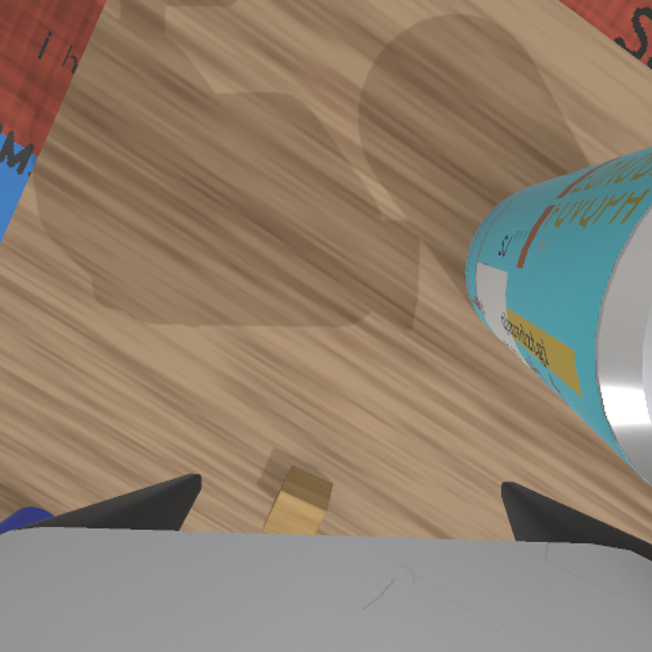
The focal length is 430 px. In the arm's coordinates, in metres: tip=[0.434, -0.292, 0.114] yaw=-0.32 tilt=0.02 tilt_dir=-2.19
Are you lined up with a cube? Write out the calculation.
Cube: pixel (299, 504)
Going straight down, the gripper lands at: (364, 393)
Error right in the picture ≈ -0.026 m
Error up in the picture ≈ -0.042 m
Picture right, in the arm's axes = (cos(yaw), sin(yaw)) = (cos(-0.32), sin(-0.32)) = (0.949, -0.315)
Picture up, in the arm's axes = (-sin(yaw), cos(yaw)) = (0.315, 0.949)
Move = error right × picture right + error up × picture up = -0.026 × (0.949, -0.315) + (-0.042) × (0.315, 0.949) = (-0.038, -0.032) m
Target = tip + move = (0.434, -0.292) + (-0.038, -0.032) = (0.396, -0.324) m
Distance to move = √((-0.038)² + (-0.032)²) = 0.050 m
Lined up (within 0.02 m)? 0.050 ≥ 0.02, so no
